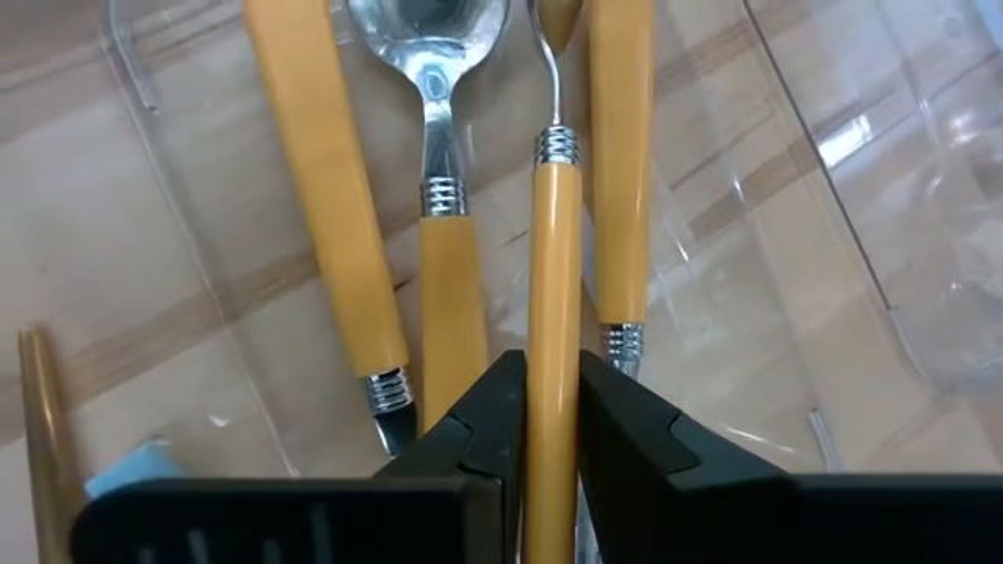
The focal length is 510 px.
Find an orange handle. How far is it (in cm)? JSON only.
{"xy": [342, 209], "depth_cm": 11.6}
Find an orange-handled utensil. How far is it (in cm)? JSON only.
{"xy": [621, 57], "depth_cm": 12.5}
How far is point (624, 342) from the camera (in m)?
0.128
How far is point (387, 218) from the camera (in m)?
0.124
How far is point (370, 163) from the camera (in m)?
0.124
